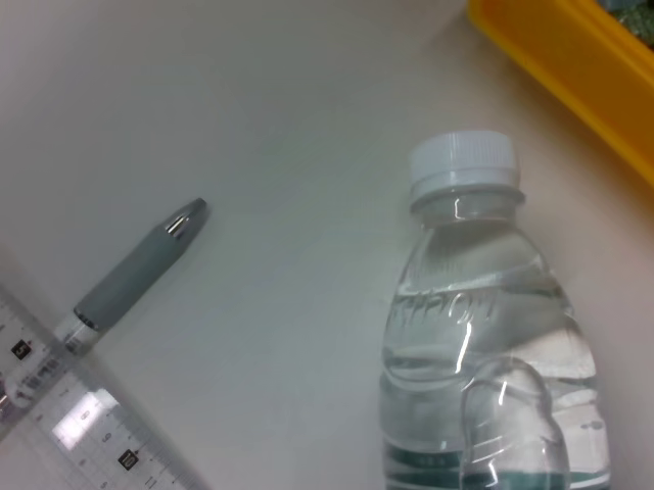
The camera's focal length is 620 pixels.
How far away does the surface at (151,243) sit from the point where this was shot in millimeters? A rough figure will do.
213
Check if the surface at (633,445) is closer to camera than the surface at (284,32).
Yep
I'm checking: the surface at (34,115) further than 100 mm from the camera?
Yep
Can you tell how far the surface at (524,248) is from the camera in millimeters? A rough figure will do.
188
